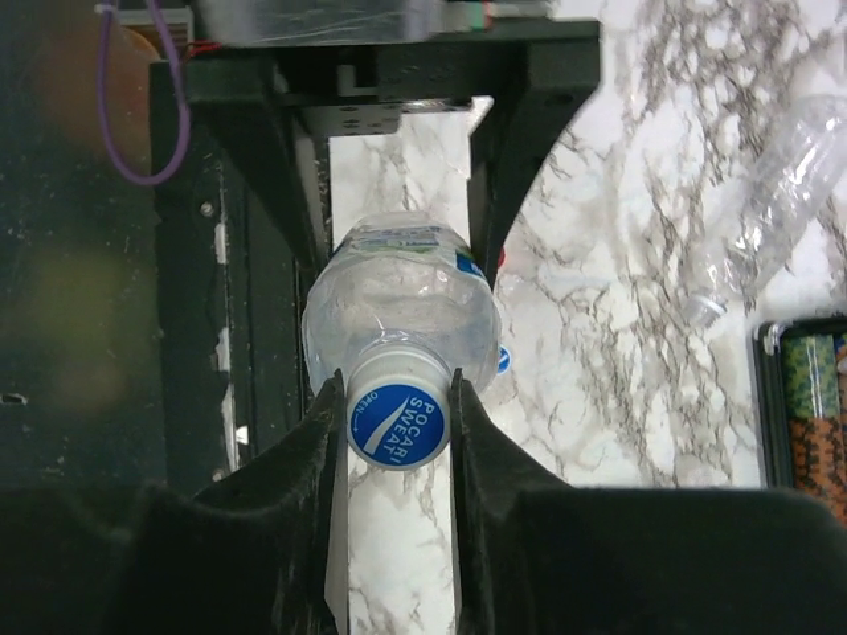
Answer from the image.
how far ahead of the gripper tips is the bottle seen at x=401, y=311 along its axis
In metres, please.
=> 0.030 metres
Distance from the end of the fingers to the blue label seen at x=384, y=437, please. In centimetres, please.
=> 5.0 centimetres
